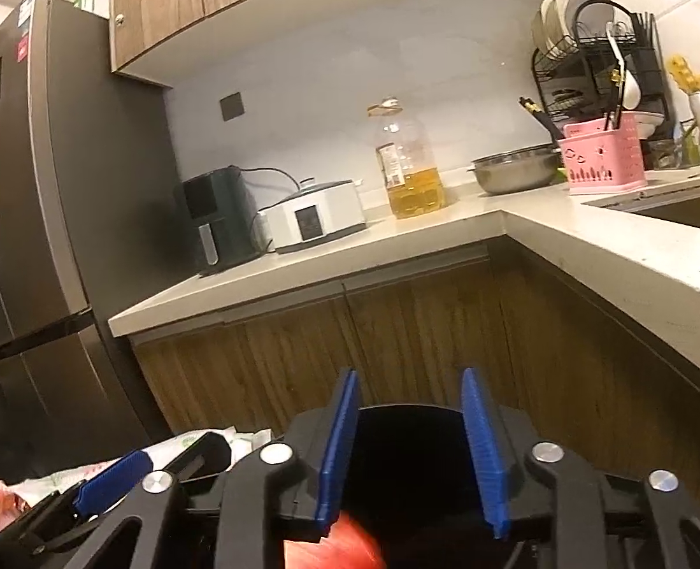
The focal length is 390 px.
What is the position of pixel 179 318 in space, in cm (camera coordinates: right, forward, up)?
(-39.9, 85.9, -7.7)

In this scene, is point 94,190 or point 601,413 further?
point 94,190

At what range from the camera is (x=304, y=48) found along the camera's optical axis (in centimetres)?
119.4

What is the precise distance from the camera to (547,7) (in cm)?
76.9

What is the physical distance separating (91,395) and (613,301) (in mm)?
1091

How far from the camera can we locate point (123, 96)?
3.430 feet

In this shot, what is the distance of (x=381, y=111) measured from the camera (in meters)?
1.016

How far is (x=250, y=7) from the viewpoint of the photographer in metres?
0.910

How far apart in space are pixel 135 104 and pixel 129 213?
0.400 meters

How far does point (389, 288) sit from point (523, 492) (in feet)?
2.317

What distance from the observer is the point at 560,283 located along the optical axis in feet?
1.635

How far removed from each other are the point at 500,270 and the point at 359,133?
742 millimetres

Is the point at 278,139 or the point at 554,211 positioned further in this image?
the point at 278,139

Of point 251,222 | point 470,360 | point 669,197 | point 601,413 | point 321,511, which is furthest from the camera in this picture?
point 251,222

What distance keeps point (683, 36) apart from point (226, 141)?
1.441m

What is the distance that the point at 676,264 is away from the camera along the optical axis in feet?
0.602

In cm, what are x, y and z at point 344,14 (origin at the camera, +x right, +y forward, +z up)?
(-5.2, 113.1, 92.6)

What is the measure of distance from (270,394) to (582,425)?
0.657 m

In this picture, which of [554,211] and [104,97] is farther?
[104,97]

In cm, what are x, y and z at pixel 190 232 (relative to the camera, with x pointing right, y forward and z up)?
(-48.8, 112.7, 15.4)

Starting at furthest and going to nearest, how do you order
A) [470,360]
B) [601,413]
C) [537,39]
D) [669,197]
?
[537,39], [470,360], [669,197], [601,413]

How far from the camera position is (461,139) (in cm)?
118.4

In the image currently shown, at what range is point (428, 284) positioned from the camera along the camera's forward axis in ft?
2.479
